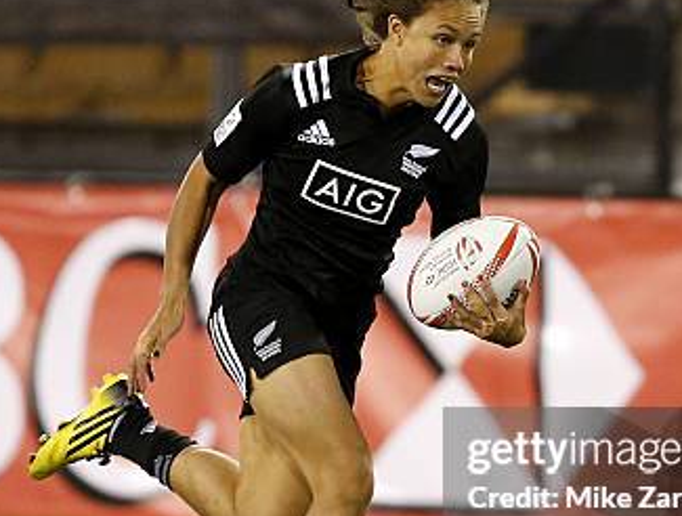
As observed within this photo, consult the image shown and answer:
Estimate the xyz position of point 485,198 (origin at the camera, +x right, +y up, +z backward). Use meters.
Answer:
(0.71, 0.29, -31.58)

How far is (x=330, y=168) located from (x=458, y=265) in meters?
0.42

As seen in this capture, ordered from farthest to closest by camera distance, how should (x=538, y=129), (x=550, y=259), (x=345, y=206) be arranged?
(x=538, y=129) > (x=550, y=259) > (x=345, y=206)

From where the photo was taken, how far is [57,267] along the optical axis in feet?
105

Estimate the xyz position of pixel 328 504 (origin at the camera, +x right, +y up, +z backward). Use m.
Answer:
(-0.03, -0.62, -16.10)

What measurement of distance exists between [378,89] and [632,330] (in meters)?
14.7

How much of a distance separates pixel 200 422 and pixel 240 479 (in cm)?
1471

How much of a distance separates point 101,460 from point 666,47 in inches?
704

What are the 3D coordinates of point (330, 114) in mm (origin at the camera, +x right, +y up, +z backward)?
(-27, 370, -16488)

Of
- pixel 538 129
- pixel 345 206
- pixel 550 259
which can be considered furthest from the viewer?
pixel 538 129

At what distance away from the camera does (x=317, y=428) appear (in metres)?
16.1

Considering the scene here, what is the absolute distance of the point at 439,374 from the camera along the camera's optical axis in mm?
31138

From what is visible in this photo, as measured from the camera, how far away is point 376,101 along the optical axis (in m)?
16.5

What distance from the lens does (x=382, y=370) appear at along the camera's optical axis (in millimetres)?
31232

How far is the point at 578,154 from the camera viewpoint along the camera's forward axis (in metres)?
37.4

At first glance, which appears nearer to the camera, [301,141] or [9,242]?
[301,141]

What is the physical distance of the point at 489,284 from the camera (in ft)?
54.2

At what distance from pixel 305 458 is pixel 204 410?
15432mm

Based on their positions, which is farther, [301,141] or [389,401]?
[389,401]

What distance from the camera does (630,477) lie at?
27777 millimetres

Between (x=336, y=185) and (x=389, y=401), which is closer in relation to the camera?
(x=336, y=185)

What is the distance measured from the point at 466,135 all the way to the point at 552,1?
21191 millimetres

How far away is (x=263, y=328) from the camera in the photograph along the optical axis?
54.0ft
